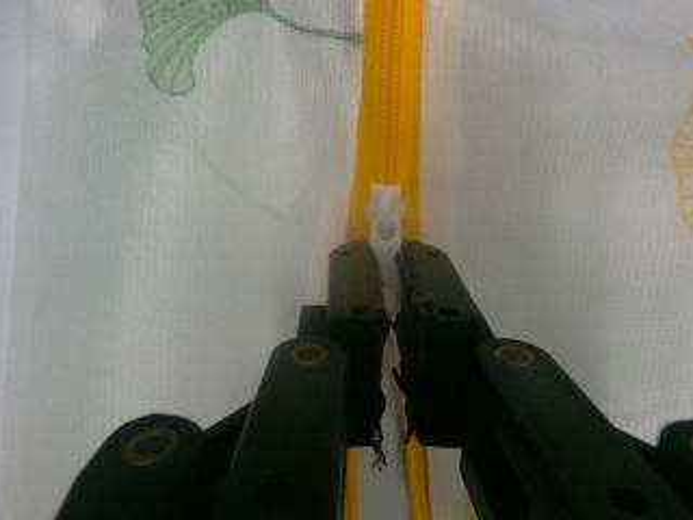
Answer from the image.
(1) Which one is less deep in the scene, the surface at (572,395) or the surface at (620,224)?
Solution: surface at (572,395)
(2) Find out if the surface at (488,391) is farther than 0.037 m from the camera
Write 1 for yes and 0 for no.
Solution: 1
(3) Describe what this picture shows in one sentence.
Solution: A black two-fingered gripper is at the white pull of a yellow zipper on white fabric decorated with green and yellow leaf-like designs.
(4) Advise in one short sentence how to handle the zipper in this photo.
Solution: Grip the pull tab firmly and draw it steadily along the line of the teeth while keeping the fabric taut.
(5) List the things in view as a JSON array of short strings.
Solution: ["black gripper fingers", "yellow zipper", "white zipper pull", "white fabric", "green leaf design", "yellow design at the right edge"]
(6) i need the depth for the orange zipper located at (388,98)
Use m. Digits only.
Solution: 0.104
